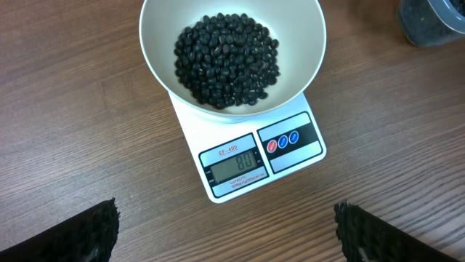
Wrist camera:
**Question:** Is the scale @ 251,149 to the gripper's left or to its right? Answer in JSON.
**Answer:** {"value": "right"}

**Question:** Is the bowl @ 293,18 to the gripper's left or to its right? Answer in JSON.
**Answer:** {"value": "right"}

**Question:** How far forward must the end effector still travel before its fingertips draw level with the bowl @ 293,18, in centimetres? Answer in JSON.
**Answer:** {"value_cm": 20.8}

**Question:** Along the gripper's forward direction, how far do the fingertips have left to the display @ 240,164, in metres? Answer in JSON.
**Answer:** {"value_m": 0.157}

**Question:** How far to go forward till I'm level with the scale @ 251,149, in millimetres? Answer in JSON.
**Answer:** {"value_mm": 167}

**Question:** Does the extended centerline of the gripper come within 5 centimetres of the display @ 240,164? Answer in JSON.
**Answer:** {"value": false}

